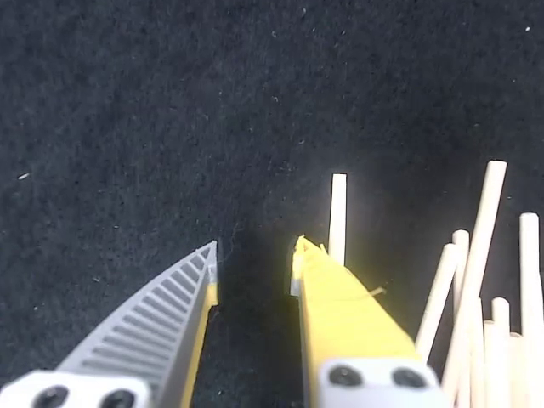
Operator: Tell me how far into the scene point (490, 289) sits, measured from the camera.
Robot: ~14.6 cm
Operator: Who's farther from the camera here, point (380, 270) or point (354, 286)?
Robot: point (380, 270)
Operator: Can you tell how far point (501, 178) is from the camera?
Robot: ~14.2 cm
